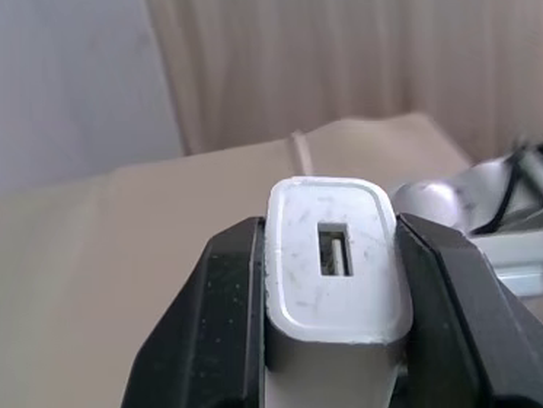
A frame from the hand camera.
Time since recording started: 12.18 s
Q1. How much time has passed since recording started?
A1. 12.18 s have passed since recording started.

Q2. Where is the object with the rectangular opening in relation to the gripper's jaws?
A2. It is between the gripper's two jaws.

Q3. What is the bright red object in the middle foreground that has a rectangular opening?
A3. The object with the rectangular opening is white, not red, and it looks like a USB charger.

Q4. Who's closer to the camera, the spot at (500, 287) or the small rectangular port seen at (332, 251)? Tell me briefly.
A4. The spot at (500, 287) is nearer the lens.

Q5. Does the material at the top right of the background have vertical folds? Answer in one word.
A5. Yes

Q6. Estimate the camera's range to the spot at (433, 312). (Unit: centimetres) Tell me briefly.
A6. Approximately 7.4 centimetres.

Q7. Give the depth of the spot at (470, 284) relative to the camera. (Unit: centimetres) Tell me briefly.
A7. Approximately 7.2 centimetres.

